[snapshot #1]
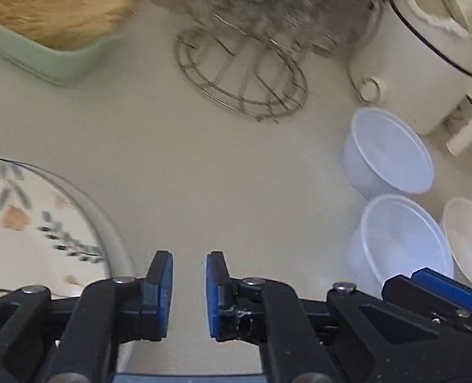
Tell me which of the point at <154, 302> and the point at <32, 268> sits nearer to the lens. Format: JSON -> {"estimate": "point at <154, 302>"}
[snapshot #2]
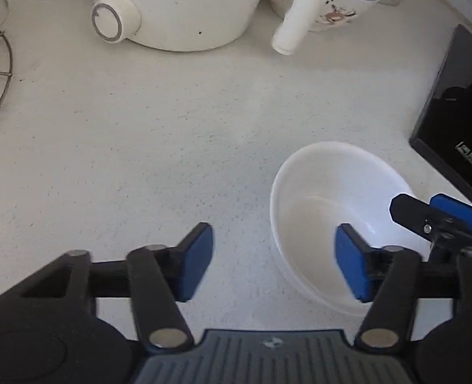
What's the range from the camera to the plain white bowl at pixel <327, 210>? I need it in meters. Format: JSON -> {"estimate_m": 0.262}
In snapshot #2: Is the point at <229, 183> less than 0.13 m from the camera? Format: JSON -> {"estimate": false}
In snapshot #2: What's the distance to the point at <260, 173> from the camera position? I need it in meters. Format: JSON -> {"estimate_m": 0.267}
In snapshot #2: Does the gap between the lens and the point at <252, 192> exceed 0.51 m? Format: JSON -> {"estimate": false}
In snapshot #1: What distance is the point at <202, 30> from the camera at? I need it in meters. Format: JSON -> {"estimate_m": 0.494}
